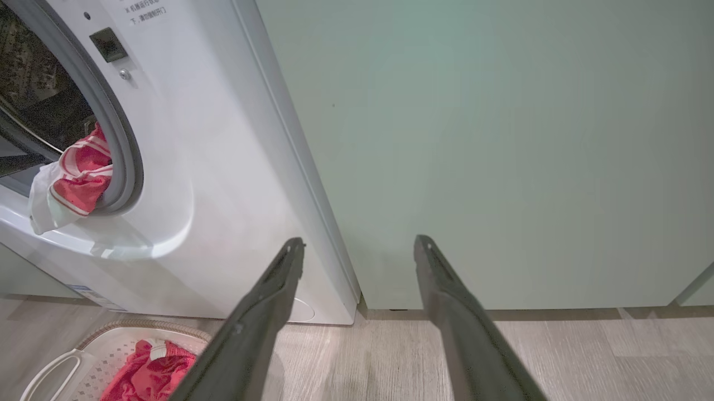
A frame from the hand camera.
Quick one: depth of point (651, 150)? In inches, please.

7.9 in

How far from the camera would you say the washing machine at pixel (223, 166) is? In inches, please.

9.9 in

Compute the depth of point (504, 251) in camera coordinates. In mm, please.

301 mm

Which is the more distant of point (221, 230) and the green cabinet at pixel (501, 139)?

Point (221, 230)

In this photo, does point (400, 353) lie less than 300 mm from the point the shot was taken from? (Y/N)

N

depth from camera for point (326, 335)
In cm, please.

50.8 cm

